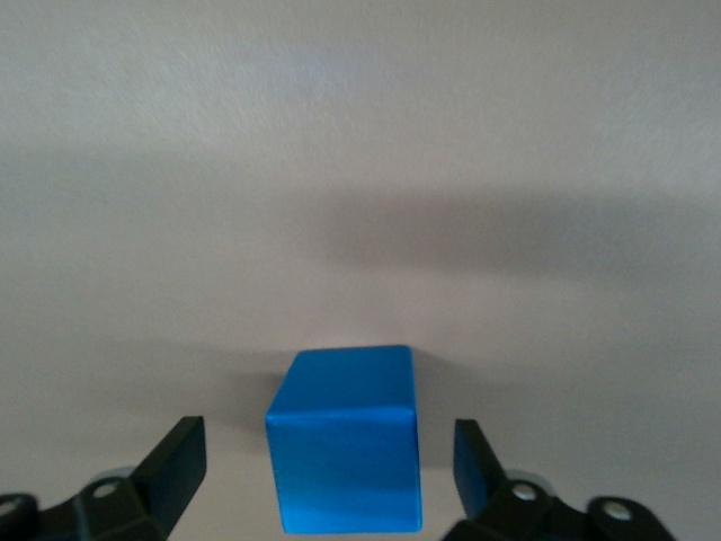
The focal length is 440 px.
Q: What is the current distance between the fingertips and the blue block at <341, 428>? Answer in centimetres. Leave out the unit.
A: 2.7
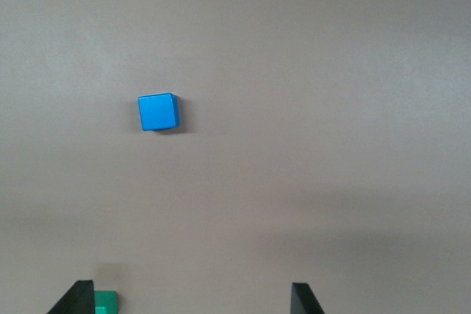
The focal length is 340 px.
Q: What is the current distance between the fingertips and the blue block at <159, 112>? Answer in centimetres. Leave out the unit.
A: 35.3
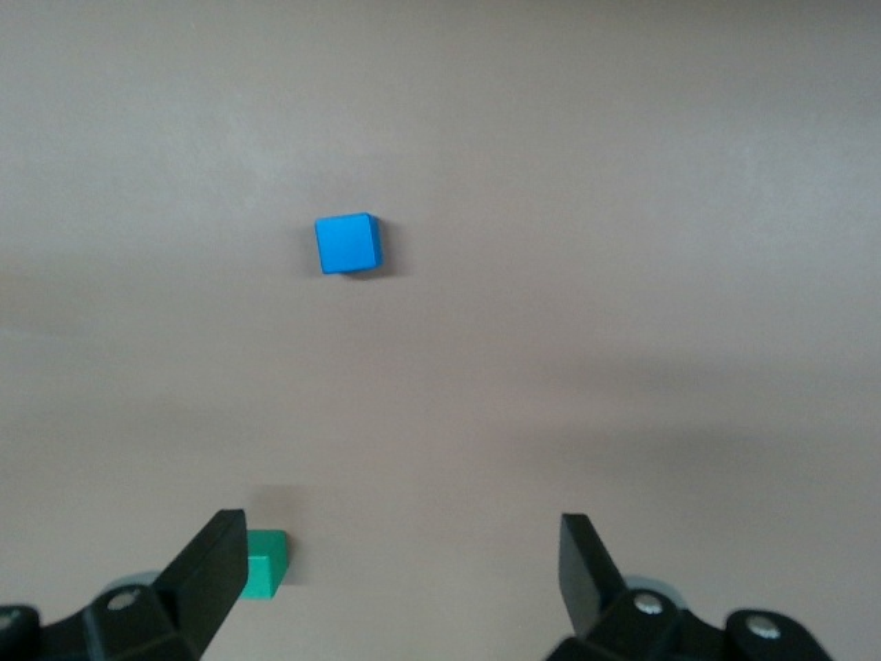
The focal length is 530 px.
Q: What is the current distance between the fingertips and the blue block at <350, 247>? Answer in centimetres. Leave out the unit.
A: 34.6
